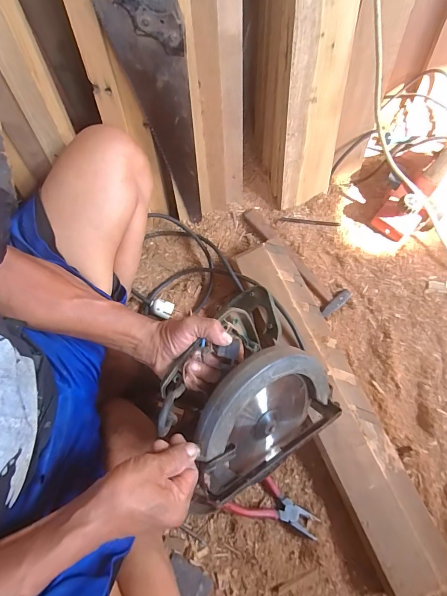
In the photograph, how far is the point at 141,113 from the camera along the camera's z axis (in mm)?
548

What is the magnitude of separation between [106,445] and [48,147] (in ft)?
1.560

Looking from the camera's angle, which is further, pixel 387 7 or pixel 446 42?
pixel 446 42

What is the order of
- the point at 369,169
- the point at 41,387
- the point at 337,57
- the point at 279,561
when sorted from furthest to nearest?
the point at 369,169 → the point at 279,561 → the point at 337,57 → the point at 41,387

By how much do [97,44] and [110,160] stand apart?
172 mm

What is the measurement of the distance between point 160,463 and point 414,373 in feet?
1.802

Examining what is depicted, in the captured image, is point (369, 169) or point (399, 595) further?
point (369, 169)

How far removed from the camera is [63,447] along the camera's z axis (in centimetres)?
42.3

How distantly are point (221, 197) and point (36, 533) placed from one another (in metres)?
0.621

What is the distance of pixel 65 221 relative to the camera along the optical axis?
448 mm

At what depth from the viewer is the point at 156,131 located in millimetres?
574

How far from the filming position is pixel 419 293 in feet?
2.423

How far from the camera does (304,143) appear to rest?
0.664 m

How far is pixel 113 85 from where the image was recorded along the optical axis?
496 mm

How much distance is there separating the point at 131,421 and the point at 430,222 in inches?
28.85

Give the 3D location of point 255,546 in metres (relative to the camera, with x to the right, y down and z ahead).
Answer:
(0.051, 0.412, 0.626)

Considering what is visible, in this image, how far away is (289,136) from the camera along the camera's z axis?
2.142 ft

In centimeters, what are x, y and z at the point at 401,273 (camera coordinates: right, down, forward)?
(37.7, -5.7, 75.0)

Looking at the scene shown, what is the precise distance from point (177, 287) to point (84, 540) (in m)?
0.485

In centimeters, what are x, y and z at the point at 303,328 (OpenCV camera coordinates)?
(15.0, 5.3, 66.7)

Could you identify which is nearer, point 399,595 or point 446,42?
point 399,595

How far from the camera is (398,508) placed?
59.6 centimetres

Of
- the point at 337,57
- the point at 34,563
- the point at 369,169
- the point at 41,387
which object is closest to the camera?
the point at 34,563
